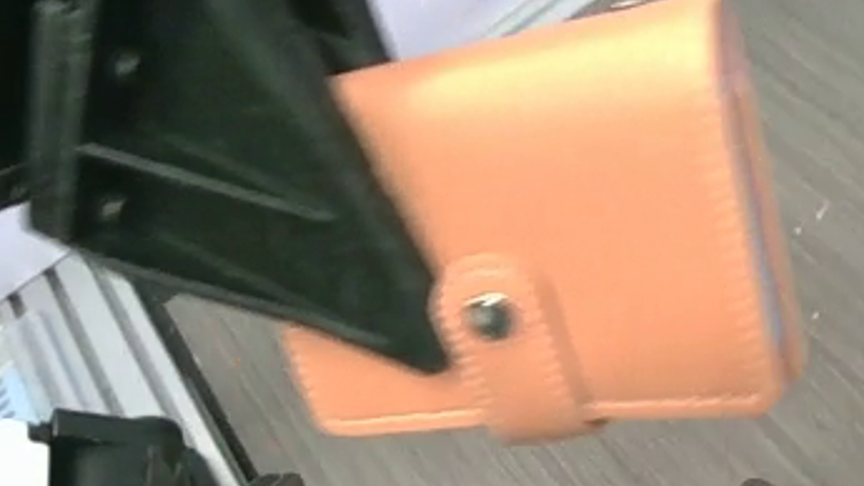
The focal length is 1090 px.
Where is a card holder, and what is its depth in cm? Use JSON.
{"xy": [559, 139], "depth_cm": 18.6}
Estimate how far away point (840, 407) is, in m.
0.522
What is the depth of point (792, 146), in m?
0.610
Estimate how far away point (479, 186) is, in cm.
19.7
